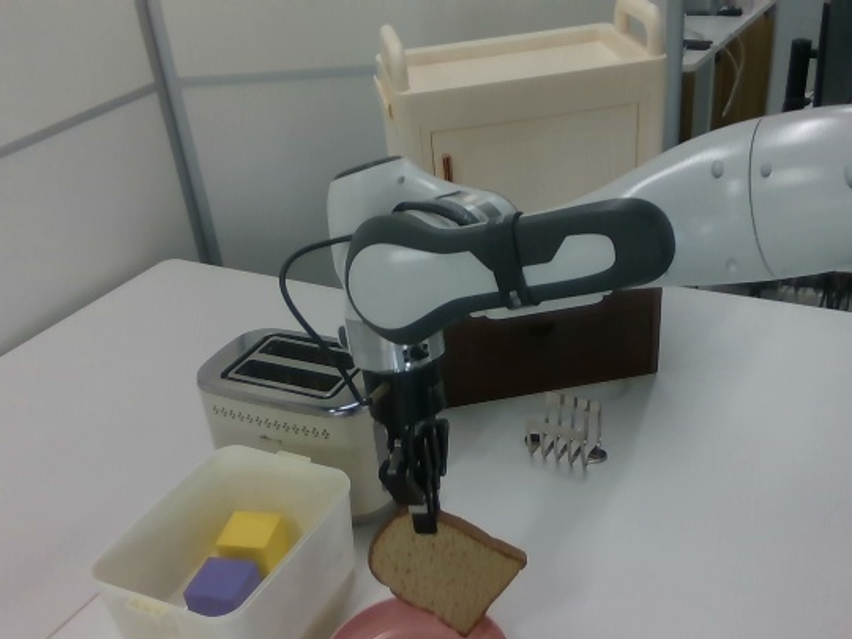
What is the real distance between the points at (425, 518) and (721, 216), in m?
0.435
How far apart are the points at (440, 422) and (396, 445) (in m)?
0.092
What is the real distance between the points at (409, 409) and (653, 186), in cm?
33.0
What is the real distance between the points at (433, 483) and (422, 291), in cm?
29.3
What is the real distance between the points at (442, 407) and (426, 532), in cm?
13.2
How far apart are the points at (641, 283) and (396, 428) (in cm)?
30.9
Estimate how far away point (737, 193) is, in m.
0.620
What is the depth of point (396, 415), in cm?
87.7
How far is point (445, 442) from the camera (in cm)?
96.7
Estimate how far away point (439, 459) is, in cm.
93.7
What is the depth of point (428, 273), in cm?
69.7
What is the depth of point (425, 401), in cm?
87.7
